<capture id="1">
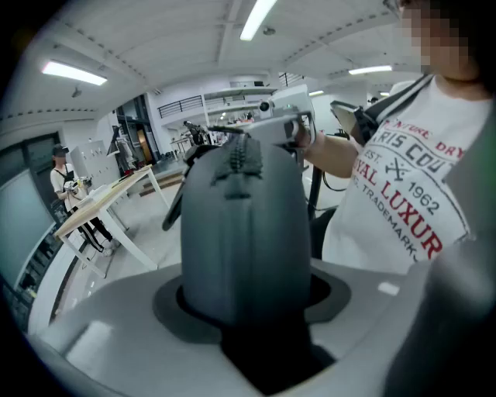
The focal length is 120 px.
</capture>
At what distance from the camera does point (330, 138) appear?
roughly 23.1 cm
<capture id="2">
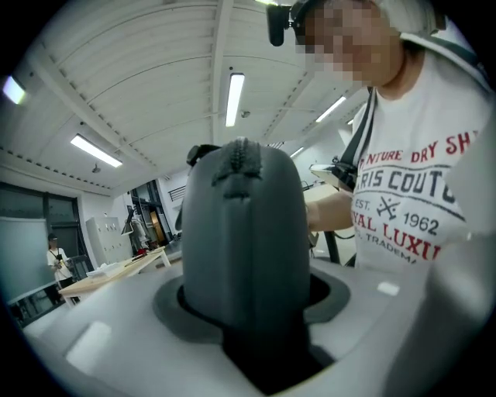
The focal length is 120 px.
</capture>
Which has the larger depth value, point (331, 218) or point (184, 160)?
point (184, 160)
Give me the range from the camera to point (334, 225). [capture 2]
roughly 27.8 cm
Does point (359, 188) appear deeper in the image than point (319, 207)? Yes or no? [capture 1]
no
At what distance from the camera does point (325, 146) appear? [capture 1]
roughly 23.0 cm
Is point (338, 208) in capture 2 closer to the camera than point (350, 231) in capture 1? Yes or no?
no
